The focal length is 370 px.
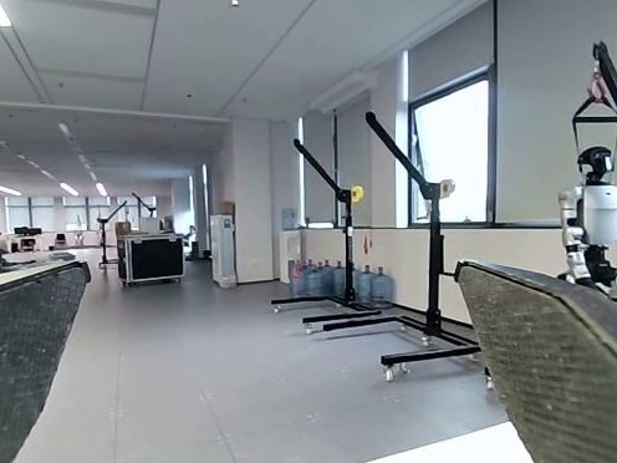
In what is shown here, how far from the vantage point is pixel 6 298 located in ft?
0.205

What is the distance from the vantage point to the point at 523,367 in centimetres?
7.5

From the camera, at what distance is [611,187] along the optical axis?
1.917 meters

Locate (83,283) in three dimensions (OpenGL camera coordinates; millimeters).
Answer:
(-58, -13, -92)

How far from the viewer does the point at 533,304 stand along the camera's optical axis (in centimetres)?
7.2

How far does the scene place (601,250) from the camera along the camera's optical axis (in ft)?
6.410

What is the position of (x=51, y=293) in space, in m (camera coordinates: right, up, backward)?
(-0.055, -0.013, -0.077)

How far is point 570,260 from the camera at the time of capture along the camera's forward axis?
6.430 feet

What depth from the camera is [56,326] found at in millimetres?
79

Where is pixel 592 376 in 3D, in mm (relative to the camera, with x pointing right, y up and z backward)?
(41, -21, -58)

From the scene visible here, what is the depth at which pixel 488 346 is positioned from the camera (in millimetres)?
89

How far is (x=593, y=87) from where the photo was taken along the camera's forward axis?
1.956 metres
